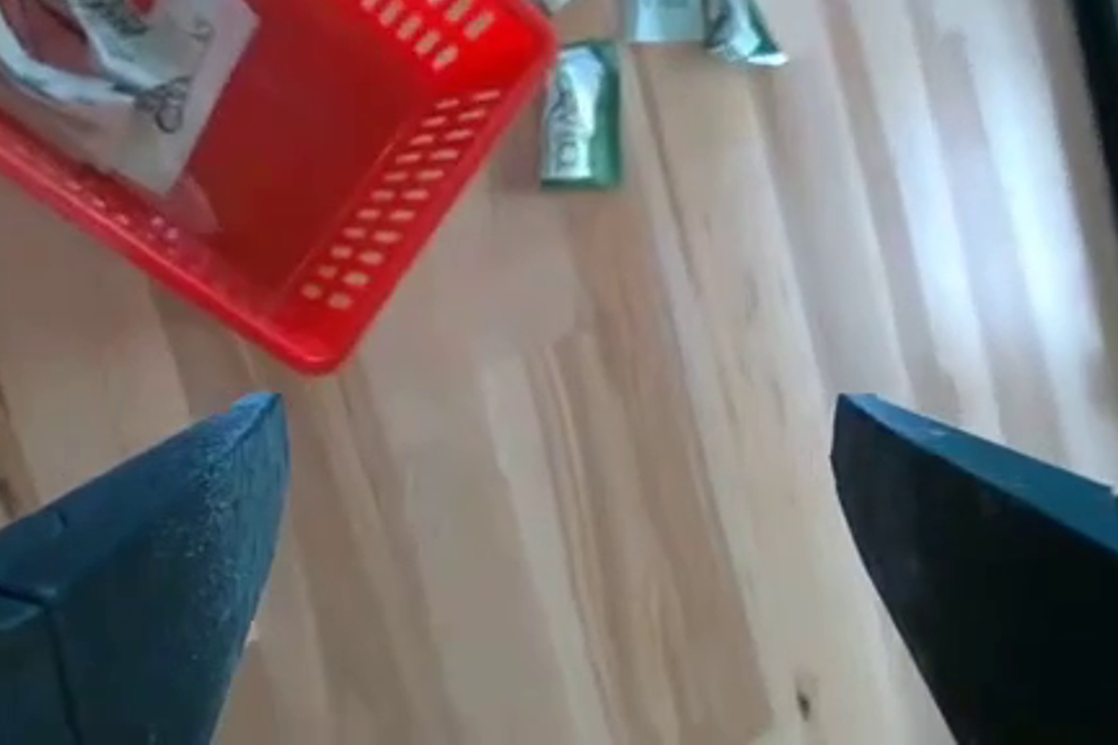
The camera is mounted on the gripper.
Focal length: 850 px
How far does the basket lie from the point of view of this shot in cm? approx. 26.6 centimetres
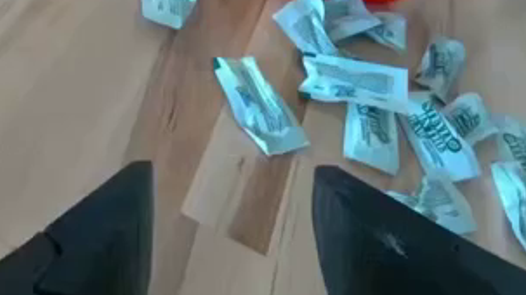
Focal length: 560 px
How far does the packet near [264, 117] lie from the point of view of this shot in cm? approx. 29.7 centimetres
